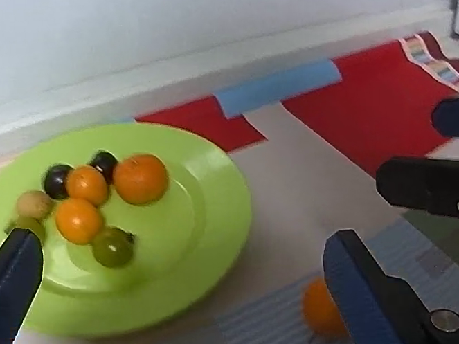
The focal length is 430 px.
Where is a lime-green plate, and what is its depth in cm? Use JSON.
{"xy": [193, 234], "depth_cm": 29.7}
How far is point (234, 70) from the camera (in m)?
0.443
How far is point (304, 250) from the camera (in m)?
0.284
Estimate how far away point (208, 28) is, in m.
0.426
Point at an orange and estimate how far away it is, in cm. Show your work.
Location: (77, 219)
Edge pixels: (62, 237), (91, 203)
Span in pixels = sqrt((91 - 62)^2 + (237 - 203)^2) = 45 px
True span ≈ 3.2 cm
Depth = focal length * true span / span in pixels = 430 * 3.2 / 45 = 30.6 cm
